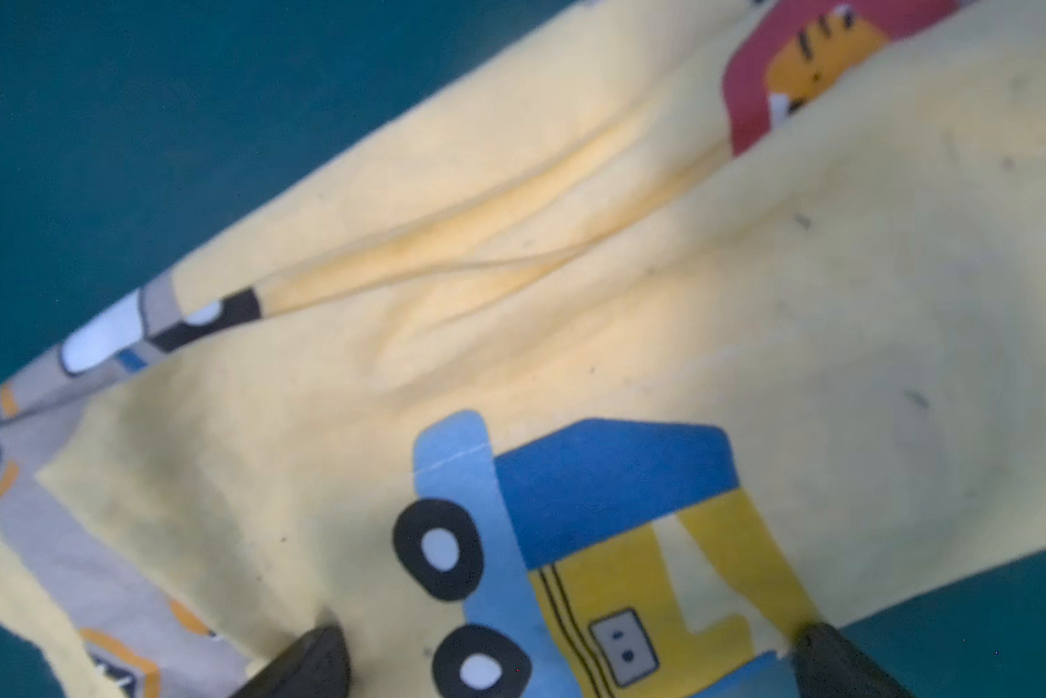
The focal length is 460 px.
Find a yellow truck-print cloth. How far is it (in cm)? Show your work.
Location: (931, 301)
Edge pixels: (488, 64), (745, 667)
Span in pixels = sqrt((745 - 488)^2 + (667 - 64)^2) = 655 px
Real span: about 12.1 cm
Depth = focal length * real span / span in pixels = 460 * 12.1 / 655 = 8.5 cm
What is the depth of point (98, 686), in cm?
10.1
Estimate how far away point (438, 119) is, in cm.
8.8
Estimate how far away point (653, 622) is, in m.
0.091
